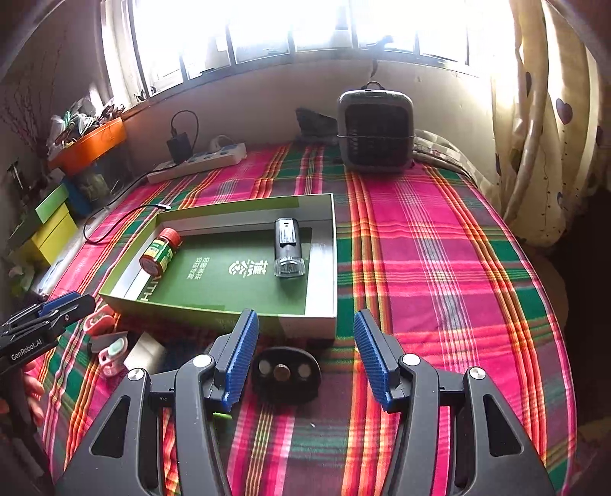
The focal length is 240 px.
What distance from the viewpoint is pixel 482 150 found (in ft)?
1.381

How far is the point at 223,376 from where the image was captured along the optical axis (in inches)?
2.75

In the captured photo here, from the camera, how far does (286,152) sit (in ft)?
1.526

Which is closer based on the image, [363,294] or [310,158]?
[363,294]

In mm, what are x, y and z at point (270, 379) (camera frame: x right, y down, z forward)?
(-22, 81, 137)

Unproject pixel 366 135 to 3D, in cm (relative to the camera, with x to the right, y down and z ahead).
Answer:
(9.2, -17.9, 30.6)

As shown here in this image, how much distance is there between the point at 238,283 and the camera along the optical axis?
0.216 metres

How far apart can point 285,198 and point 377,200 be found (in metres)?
0.124

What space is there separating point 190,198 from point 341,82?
39.2cm

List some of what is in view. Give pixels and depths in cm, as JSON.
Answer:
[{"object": "green panel", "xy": [229, 275], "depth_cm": 22.6}, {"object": "grey heater", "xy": [376, 132], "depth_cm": 29.9}]

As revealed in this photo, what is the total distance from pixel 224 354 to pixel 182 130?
2.063 ft

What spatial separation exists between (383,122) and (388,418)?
0.348m

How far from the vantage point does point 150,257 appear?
0.706 ft

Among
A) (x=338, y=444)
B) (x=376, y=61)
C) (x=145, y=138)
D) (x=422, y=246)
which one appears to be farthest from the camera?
(x=145, y=138)

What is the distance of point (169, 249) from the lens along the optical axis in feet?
0.789

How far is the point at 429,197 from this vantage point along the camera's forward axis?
0.289 m

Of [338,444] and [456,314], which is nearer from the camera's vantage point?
[338,444]

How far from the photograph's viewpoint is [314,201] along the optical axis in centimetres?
25.1
